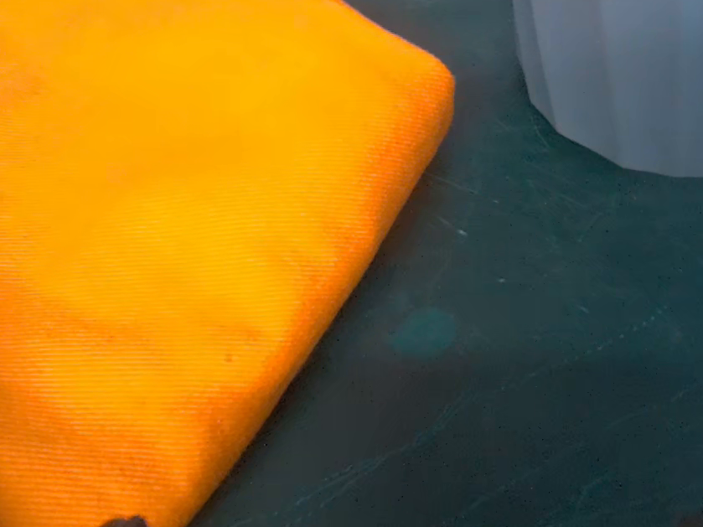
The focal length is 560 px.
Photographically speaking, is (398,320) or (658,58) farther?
(398,320)

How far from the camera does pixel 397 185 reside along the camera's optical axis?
177 millimetres

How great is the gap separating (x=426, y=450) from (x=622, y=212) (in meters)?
0.105

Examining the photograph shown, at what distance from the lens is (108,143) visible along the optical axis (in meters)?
0.193

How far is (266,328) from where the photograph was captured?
15.9 centimetres

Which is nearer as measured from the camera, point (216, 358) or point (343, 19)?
point (216, 358)

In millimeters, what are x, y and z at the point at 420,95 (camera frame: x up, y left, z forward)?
(50, -23, 179)

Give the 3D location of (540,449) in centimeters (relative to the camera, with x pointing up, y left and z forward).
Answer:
(-5.0, -5.5, 16.0)

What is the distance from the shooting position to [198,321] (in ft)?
0.529

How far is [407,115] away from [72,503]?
0.135 metres

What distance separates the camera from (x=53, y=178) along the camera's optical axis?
19.0 centimetres

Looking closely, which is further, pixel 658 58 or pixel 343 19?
pixel 343 19

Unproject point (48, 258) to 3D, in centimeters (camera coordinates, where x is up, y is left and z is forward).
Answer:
(0.2, 8.9, 17.4)

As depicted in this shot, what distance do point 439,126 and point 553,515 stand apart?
0.376 feet

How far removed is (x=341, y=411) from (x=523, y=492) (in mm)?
57

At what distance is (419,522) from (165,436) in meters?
0.071

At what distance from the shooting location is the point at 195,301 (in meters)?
0.163

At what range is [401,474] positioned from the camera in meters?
0.162

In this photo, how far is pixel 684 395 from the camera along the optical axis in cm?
16.1

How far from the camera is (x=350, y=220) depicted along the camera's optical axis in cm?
16.8
